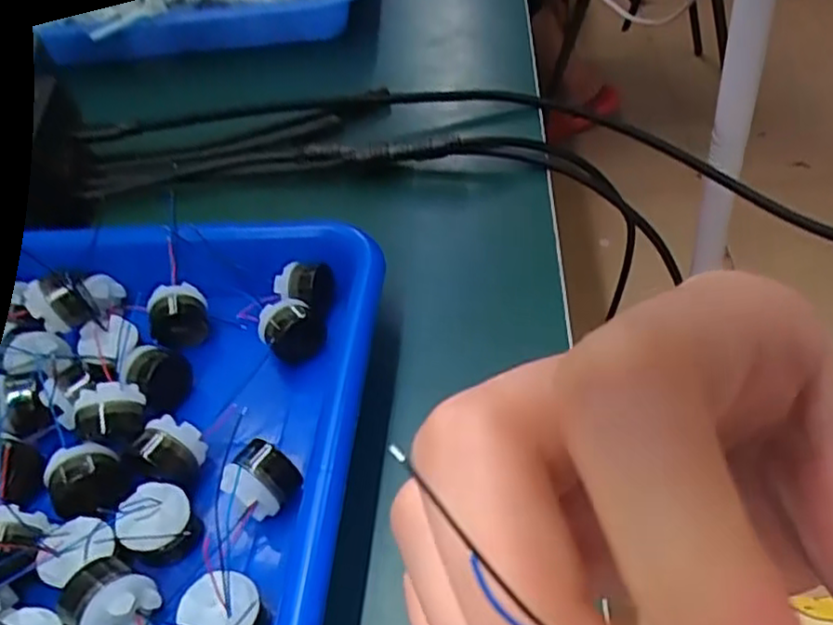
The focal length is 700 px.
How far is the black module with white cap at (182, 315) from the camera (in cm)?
27.4
